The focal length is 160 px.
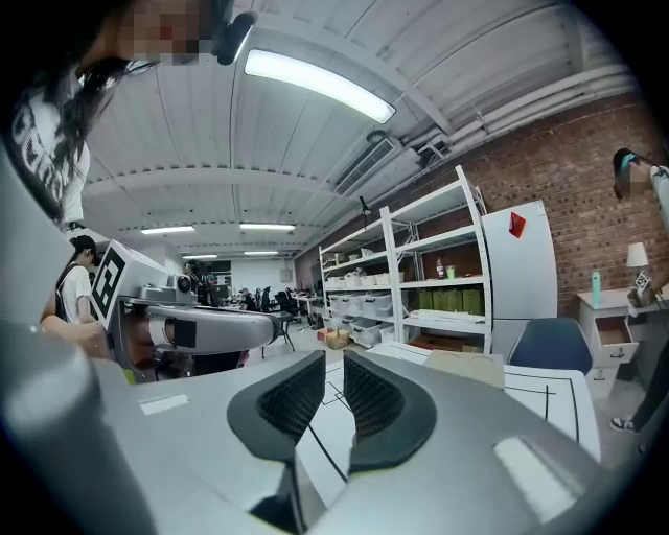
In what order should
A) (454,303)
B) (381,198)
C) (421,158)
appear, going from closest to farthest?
(454,303) → (421,158) → (381,198)

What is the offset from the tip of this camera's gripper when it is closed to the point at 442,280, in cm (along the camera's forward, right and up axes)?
(118.9, 102.0, -2.9)

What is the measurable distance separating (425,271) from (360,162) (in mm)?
1745

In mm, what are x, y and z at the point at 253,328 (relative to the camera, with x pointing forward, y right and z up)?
(112, -63, -45)

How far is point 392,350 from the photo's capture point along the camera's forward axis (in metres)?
0.64

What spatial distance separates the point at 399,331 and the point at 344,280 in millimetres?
1350

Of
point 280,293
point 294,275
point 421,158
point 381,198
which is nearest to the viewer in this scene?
point 421,158

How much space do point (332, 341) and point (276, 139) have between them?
10.157 ft

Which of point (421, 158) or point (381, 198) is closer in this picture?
point (421, 158)

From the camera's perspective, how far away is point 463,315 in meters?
1.22

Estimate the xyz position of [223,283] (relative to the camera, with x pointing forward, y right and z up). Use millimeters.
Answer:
(5225, -4153, -449)

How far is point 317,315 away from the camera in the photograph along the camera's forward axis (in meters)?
3.86

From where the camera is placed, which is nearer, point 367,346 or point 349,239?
point 367,346

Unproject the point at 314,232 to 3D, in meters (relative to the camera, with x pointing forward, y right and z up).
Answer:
(5.119, -0.648, 1.304)

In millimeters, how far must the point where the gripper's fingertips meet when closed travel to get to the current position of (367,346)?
2186

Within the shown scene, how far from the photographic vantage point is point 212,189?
82.50 inches

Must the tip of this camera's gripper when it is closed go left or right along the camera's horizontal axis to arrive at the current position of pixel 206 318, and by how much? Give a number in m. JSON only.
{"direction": "left", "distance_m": 0.090}

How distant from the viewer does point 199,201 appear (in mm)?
2266

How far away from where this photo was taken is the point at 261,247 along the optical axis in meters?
5.29

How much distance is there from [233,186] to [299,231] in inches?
107.71

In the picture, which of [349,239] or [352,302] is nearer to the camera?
[352,302]

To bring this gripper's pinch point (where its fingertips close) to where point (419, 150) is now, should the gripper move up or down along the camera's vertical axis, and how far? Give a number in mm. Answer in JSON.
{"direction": "up", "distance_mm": 1501}

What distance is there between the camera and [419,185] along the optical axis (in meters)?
1.98

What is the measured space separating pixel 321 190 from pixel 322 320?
2.83m

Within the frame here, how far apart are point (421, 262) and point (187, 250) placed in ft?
21.03

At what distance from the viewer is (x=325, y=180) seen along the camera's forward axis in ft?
7.21

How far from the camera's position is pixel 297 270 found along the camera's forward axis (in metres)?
5.92
